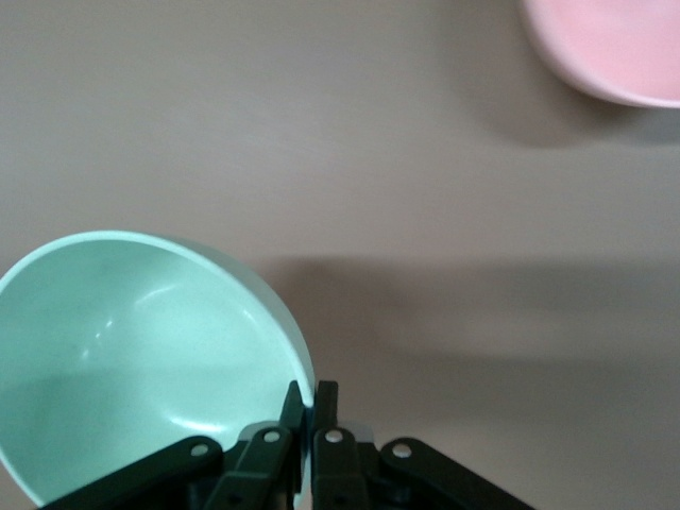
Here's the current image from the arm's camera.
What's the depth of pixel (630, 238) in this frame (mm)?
239 millimetres
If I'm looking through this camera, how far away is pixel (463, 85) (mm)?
242 millimetres
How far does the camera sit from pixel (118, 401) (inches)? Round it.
8 inches
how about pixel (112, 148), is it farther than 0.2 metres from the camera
Yep
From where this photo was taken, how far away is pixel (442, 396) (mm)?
269 millimetres
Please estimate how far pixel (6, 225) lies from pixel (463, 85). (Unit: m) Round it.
0.34 metres
